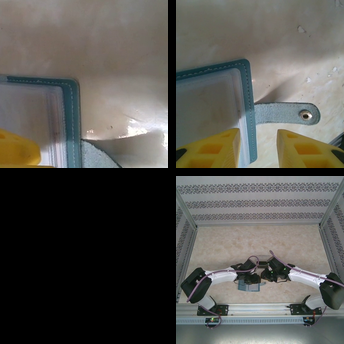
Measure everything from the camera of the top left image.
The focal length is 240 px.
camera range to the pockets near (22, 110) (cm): 16.2
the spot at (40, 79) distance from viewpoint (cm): 15.8
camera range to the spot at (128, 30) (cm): 12.9
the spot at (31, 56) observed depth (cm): 16.0
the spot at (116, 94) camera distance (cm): 14.0
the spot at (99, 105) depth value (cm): 14.6
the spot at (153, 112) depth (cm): 13.3
